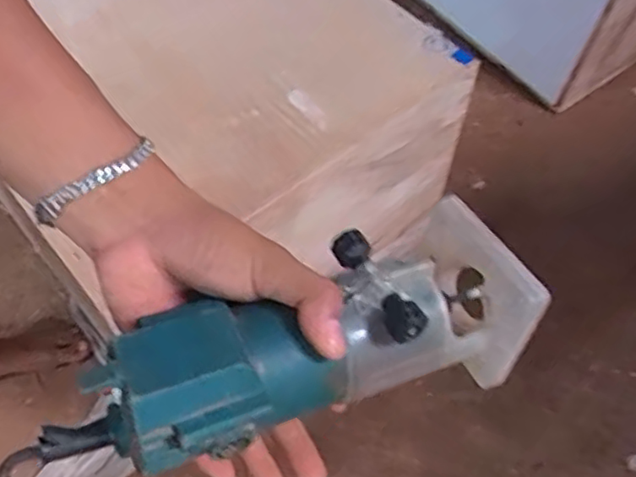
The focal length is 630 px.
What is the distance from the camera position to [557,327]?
1179mm

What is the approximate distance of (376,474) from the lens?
1059mm

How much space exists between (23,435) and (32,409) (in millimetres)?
44

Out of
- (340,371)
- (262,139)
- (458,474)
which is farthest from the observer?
(458,474)

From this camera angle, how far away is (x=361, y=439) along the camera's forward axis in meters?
1.078

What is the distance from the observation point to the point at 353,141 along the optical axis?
68.2 cm

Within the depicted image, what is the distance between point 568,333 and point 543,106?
24.82 inches

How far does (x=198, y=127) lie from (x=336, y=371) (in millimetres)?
502

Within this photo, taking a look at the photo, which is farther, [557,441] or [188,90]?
[557,441]

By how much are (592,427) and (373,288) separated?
3.136 feet

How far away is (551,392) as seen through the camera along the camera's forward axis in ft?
3.725

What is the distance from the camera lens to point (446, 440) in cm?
109.6

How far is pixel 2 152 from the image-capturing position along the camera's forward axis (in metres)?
0.294

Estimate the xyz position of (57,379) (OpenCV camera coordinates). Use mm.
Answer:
(-464, 251, 1123)

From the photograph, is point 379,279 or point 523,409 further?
point 523,409

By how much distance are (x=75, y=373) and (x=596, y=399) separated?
93.9 centimetres

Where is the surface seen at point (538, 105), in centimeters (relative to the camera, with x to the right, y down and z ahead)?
(54.8, -33.2, 155.6)

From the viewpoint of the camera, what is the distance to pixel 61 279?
49.39 inches

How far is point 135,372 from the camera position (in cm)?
26.1

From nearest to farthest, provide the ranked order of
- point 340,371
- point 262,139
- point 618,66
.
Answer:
1. point 340,371
2. point 262,139
3. point 618,66

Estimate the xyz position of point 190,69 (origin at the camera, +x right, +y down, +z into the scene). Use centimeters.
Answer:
(-16.1, -21.3, 79.3)

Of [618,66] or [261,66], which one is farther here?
[618,66]

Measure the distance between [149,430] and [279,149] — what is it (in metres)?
0.502
